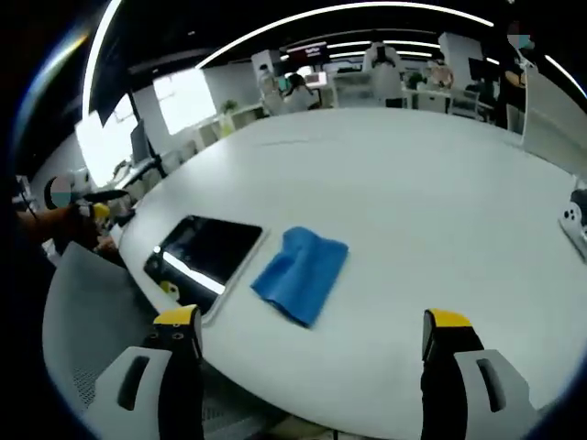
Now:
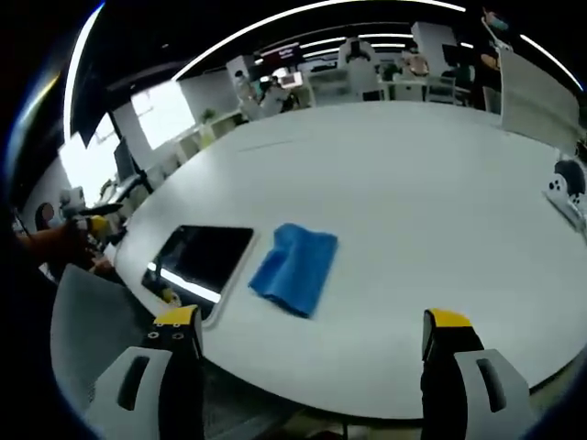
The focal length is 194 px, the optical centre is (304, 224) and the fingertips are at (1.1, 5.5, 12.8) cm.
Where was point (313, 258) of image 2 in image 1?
[321, 266]
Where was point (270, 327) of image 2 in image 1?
[268, 332]
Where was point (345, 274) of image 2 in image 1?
[351, 286]
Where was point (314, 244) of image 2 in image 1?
[323, 251]
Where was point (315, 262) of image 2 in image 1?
[323, 270]
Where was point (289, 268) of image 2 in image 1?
[294, 274]
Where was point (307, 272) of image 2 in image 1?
[313, 280]
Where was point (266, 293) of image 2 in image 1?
[268, 298]
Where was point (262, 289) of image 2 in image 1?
[265, 293]
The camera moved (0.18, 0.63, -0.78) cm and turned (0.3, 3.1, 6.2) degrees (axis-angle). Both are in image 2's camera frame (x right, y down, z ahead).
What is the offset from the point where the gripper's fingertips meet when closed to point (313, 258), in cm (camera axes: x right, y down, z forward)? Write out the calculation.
Match in image 1: (321, 266)
Lens distortion: small
With the camera's turn undone = (321, 266) rotated by (-0.3, -3.1, -6.2) degrees = (315, 265)
Shift in y = 265 - 258 = 7 px, too small to triangulate
Depth by eye ≈ 20.9 cm
Right of the camera = (x - centre x) · depth / focal length = (313 - 304) · 20.9 / 194 = 1.0 cm
Down from the camera = (y - centre y) · depth / focal length = (258 - 224) · 20.9 / 194 = 3.7 cm
From the fingertips = (right, down, depth) - fingertips = (1.0, 3.7, 20.9) - (1.1, 5.5, 12.8) = (-0.1, -1.8, 8.1) cm
Between the fingers? no
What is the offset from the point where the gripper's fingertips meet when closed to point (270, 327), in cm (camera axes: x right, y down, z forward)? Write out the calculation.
Match in image 1: (268, 332)
Lens distortion: too large to triangulate
Depth by eye ≈ 17.1 cm
Right of the camera ≈ -3.4 cm
Down from the camera ≈ 10.3 cm
From the fingertips = (right, down, depth) - fingertips = (-3.4, 10.3, 17.1) - (1.1, 5.5, 12.8) = (-4.5, 4.8, 4.3) cm
Between the fingers? no
